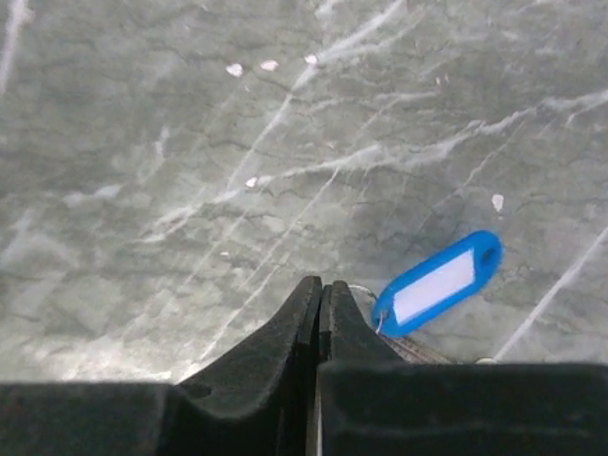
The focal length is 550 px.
Q: I want to know how far the blue key tag is from the camera. If it isn't there, say "none".
A: That's 169 mm.
Q: Can you tell how far the point at [198, 110] is from the camera?
A: 175 mm.
Q: Tell me the distance from the camera to the point at [566, 347].
A: 176 mm or so.
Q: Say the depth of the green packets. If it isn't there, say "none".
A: none
